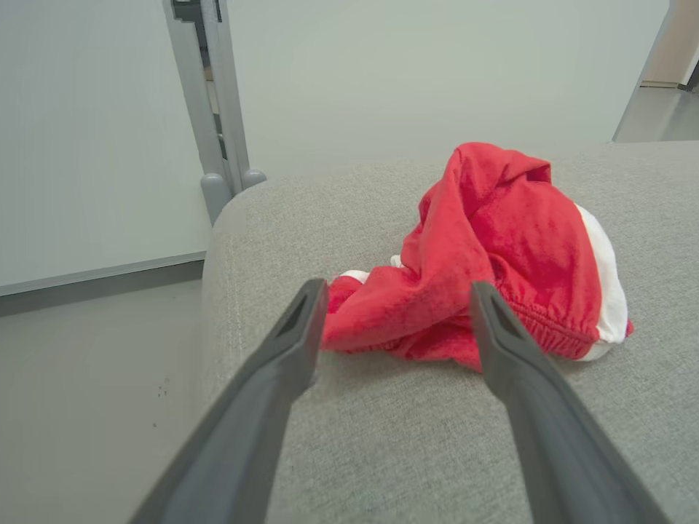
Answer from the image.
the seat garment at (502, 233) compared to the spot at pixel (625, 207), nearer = the seat garment at (502, 233)
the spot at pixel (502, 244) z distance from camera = 18.8 cm
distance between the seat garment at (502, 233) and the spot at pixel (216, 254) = 25.9 cm
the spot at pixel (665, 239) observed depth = 28.0 cm
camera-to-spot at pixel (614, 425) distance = 16.0 cm
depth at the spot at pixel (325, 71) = 60.6 cm
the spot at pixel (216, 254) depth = 34.4 cm
